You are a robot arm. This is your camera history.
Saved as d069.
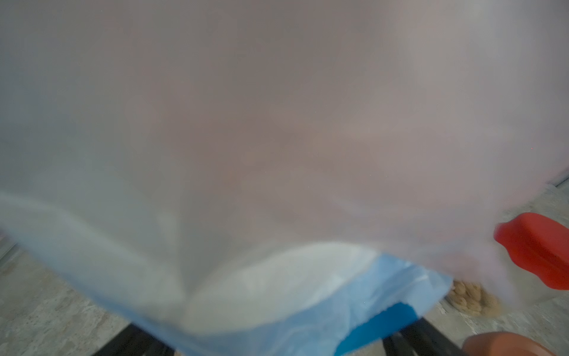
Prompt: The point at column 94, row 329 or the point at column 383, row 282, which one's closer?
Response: the point at column 383, row 282

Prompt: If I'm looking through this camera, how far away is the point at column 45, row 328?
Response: 0.182 meters

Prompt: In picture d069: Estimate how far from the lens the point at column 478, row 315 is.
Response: 0.255 meters

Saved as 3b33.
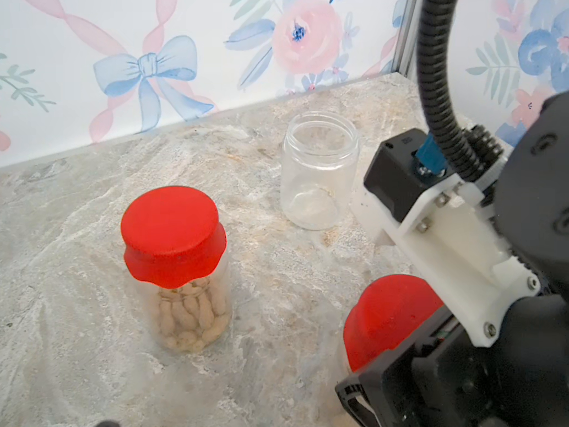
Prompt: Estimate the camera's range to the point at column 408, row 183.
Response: 0.157 meters

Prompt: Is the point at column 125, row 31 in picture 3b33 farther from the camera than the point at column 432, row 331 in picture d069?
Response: yep

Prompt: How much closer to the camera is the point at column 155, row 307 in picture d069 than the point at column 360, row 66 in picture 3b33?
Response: 0.654 meters

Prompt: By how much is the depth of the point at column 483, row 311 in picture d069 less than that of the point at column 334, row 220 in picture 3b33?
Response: 0.178 meters

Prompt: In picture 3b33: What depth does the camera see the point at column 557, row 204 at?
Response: 0.078 meters

